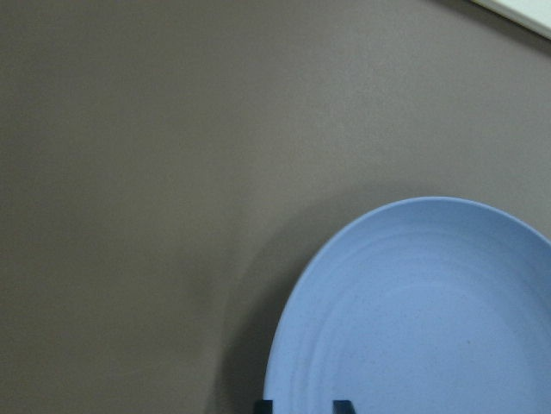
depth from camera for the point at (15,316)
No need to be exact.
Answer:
Maybe 18 cm.
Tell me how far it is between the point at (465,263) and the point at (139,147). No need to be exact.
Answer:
Around 20 cm.
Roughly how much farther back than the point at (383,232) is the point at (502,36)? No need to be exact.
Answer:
Something like 8 cm.
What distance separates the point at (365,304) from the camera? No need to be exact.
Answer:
Estimated at 22 cm.
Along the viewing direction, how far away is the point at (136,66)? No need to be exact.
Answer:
It's roughly 23 cm from the lens.
